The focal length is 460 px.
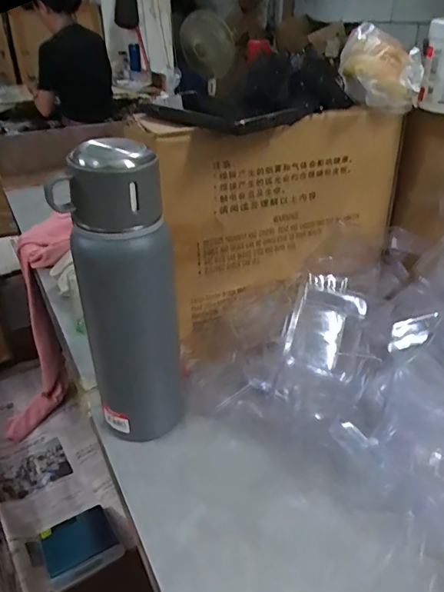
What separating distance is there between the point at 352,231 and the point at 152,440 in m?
0.328

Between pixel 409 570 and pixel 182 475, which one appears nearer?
pixel 409 570

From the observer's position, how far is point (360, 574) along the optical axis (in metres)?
0.348

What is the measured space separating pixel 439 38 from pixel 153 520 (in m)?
0.515

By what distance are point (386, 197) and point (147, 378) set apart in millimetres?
342

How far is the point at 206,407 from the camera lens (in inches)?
18.47

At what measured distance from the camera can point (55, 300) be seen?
727 millimetres

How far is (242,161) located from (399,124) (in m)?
0.185

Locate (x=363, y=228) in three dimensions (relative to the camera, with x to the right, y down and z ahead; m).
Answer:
(0.169, -0.080, 0.553)

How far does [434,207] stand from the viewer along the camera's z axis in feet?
1.693

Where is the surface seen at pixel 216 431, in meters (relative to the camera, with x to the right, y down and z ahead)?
(-0.006, 0.136, 0.462)

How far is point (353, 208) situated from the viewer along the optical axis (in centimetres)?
53.7

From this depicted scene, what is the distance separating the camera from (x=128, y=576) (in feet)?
2.222

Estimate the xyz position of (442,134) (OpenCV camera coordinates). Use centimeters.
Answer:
(23.1, -16.9, 48.4)

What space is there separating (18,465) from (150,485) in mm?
569

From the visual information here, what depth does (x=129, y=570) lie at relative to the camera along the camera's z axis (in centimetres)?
67.9

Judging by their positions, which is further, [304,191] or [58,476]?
[58,476]

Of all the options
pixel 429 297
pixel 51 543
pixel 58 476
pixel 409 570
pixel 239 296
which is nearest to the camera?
pixel 409 570

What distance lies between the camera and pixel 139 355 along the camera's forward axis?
1.491 ft

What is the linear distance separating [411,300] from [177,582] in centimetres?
34.0

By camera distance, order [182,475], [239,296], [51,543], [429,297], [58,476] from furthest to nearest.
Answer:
[58,476] → [51,543] → [239,296] → [429,297] → [182,475]

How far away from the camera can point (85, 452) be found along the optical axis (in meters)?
0.900

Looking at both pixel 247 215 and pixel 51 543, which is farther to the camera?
pixel 51 543
